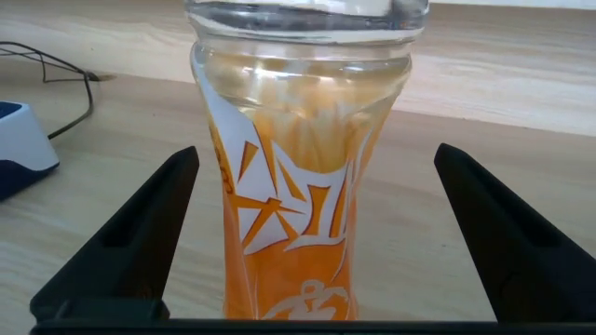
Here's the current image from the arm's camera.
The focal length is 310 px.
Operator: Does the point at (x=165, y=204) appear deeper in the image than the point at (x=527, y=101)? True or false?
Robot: False.
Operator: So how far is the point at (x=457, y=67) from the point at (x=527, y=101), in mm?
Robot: ~100 mm.
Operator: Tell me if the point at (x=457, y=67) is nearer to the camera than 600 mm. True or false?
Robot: True.
